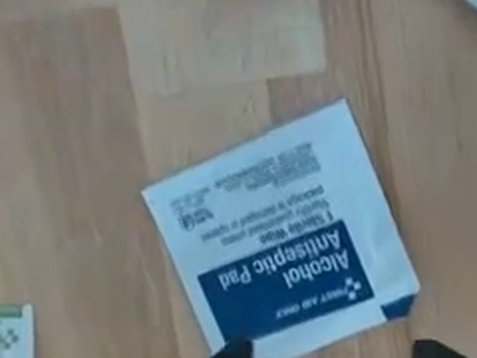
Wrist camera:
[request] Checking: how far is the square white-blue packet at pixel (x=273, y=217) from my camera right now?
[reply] Somewhere near 14.4 cm.
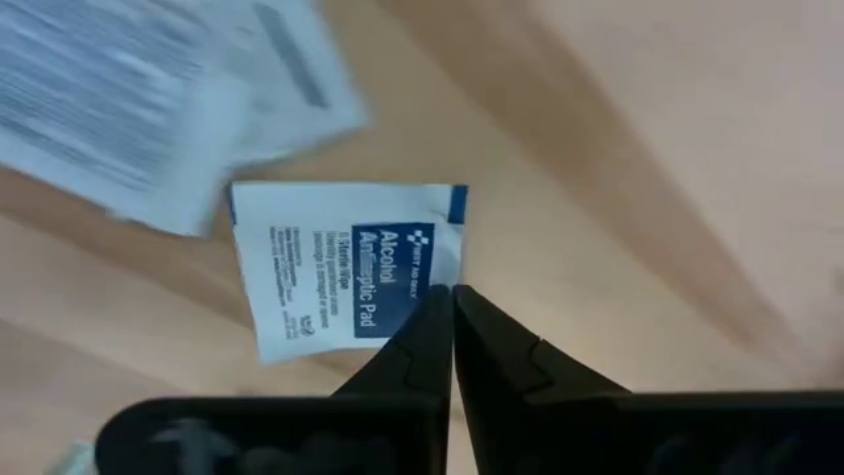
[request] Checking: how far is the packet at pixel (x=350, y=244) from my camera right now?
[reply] Somewhere near 10.2 cm.
